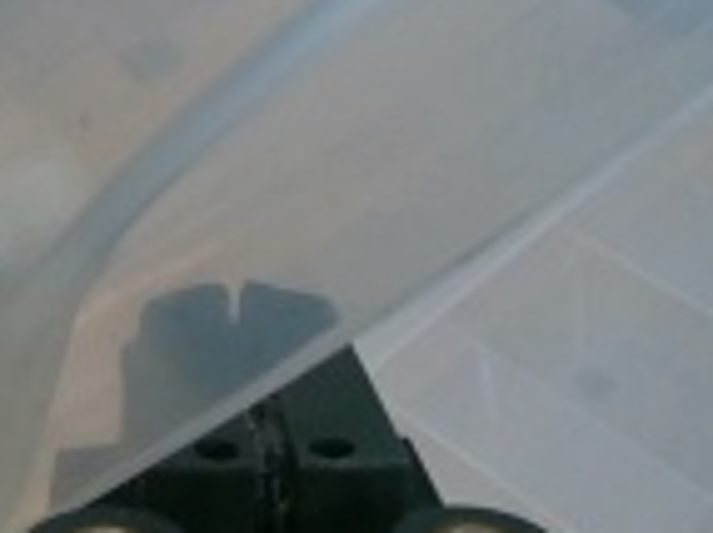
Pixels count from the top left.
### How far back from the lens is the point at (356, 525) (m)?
0.086 metres

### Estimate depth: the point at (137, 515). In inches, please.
3.1 inches

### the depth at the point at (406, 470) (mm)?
87 millimetres

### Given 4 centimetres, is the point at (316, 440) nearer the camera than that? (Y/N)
N

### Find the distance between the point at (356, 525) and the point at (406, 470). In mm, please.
6 millimetres

